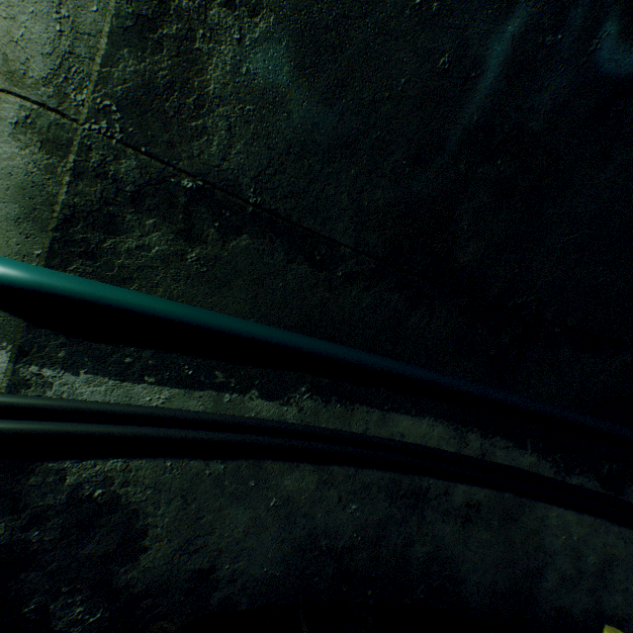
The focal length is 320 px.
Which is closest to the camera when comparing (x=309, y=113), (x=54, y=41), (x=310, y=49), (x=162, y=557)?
(x=54, y=41)

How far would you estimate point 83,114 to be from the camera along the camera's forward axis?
46.3 inches

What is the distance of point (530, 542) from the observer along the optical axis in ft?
7.73

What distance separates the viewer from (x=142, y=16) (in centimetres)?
112

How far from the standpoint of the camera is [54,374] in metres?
1.32

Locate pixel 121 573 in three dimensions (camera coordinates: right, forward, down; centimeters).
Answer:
(-97, 157, 127)

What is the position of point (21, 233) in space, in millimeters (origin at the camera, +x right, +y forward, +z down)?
(-1113, 1193, -311)

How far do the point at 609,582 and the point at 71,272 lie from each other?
390cm

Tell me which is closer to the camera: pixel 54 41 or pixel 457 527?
pixel 54 41

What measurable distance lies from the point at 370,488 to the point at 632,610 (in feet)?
6.89

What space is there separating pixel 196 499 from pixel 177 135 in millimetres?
1796

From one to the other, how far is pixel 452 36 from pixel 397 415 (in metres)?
2.06

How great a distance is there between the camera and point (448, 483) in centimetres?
230

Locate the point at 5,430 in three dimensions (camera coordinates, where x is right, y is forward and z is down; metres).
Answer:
(-1.17, 1.19, 0.43)

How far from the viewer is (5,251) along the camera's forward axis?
3.89ft

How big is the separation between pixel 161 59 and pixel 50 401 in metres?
1.41

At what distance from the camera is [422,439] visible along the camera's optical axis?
7.34 ft

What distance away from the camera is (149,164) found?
1.32 metres

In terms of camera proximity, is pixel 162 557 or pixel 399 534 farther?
pixel 399 534

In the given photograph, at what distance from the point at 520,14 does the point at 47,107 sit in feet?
6.33

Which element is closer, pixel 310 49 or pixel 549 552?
pixel 310 49

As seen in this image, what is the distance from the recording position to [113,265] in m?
1.35

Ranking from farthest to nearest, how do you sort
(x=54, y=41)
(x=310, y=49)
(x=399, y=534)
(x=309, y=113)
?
(x=399, y=534) → (x=309, y=113) → (x=310, y=49) → (x=54, y=41)
